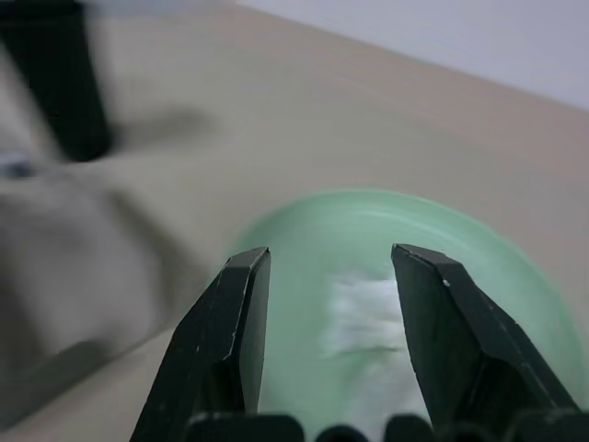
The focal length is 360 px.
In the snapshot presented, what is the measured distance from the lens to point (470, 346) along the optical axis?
64 mm

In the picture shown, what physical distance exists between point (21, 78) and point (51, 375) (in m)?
0.221

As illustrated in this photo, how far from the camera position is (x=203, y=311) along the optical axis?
0.070 meters

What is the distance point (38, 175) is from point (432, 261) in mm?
321

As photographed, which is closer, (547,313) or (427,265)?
(427,265)

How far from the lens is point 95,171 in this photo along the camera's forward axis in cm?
30.0

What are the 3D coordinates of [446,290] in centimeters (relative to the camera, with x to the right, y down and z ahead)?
(3.1, 1.4, 7.2)

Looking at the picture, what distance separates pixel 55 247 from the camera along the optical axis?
0.749 ft

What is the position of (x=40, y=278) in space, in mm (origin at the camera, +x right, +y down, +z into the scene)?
(-145, 33, 209)

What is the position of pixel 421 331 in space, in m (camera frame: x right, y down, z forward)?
(0.030, 0.025, 0.081)

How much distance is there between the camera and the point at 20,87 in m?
0.266

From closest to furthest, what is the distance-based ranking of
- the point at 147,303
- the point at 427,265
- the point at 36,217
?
the point at 427,265 → the point at 147,303 → the point at 36,217

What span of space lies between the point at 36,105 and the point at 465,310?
32.7 centimetres

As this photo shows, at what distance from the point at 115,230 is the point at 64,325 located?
0.248ft

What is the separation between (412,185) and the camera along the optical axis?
1.022 feet

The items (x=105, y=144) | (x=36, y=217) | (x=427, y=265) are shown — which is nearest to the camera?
(x=427, y=265)

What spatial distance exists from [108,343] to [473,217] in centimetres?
26.7

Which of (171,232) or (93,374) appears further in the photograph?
(171,232)

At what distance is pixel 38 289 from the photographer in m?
0.203

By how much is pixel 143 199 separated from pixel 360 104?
27.4 centimetres

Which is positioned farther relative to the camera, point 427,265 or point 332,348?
point 332,348

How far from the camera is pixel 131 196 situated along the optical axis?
10.88 inches

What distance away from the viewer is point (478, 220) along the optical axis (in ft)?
0.928
